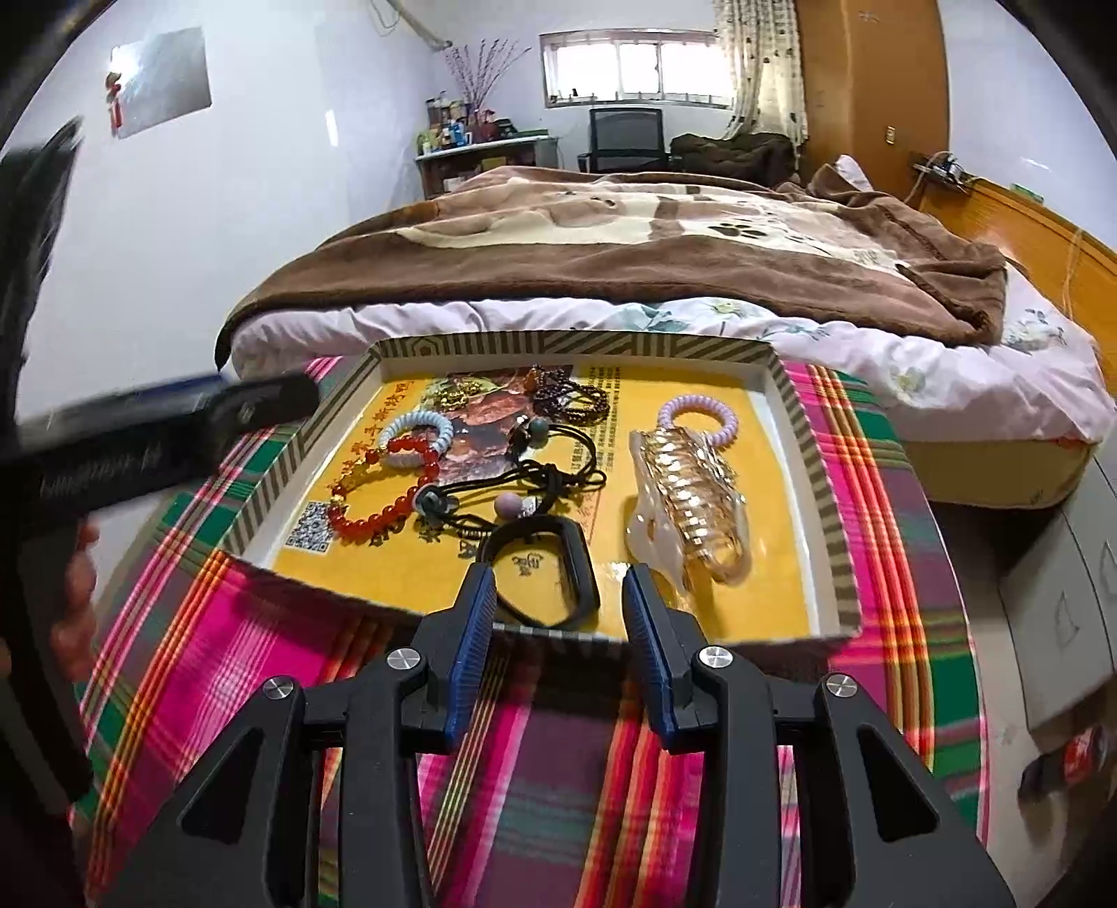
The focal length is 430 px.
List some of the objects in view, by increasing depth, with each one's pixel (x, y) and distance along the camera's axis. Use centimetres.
gold hair claw clip: [689, 515]; 16.4 cm
black fitness band: [577, 562]; 18.8 cm
striped cardboard tray: [260, 530]; 22.4 cm
black cord bracelet: [438, 506]; 23.0 cm
red bead bracelet: [357, 472]; 25.9 cm
purple coil hair tie: [719, 410]; 27.2 cm
light blue hair tie: [406, 422]; 29.4 cm
brown blanket: [830, 250]; 76.0 cm
black office chair: [624, 139]; 191.4 cm

